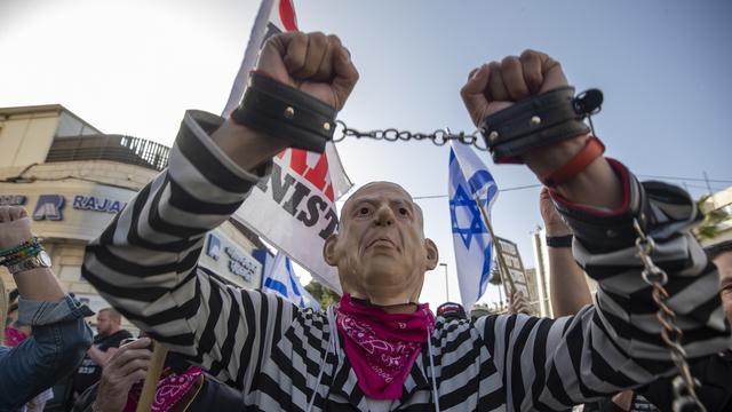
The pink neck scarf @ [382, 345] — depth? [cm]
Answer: 88.5
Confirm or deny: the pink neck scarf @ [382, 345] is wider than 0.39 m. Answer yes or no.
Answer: no
